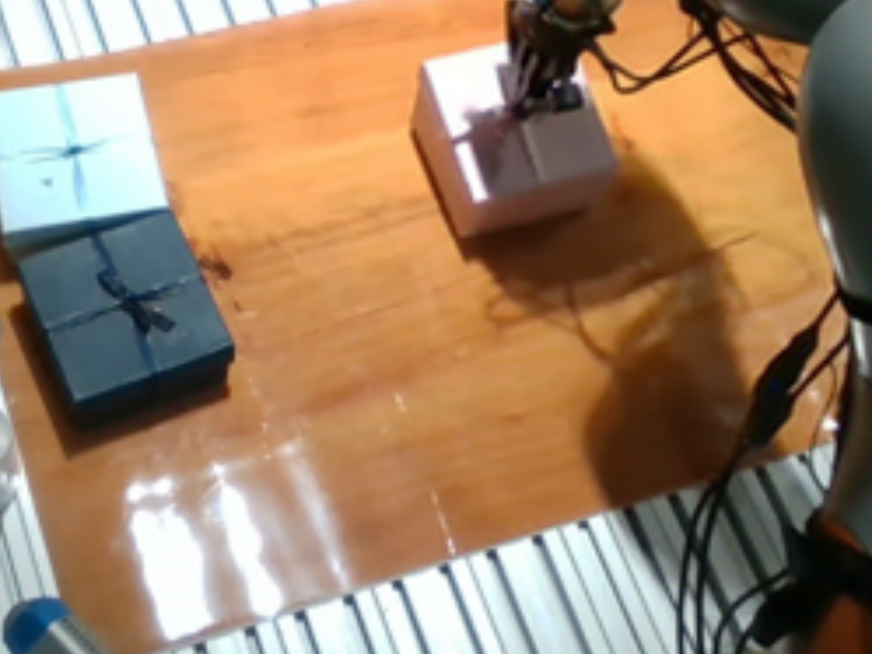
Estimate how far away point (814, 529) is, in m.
0.99
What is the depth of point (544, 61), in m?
1.40
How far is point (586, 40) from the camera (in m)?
1.35
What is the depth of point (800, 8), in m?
0.98
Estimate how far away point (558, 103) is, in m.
1.39
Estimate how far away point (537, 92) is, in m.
1.44
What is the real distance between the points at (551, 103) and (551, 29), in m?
0.08
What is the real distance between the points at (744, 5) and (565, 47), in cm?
36.3
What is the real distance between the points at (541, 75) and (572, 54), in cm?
5.5
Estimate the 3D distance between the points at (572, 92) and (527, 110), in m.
0.09
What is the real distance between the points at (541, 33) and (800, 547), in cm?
53.3
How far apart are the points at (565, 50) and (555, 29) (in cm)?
2.6
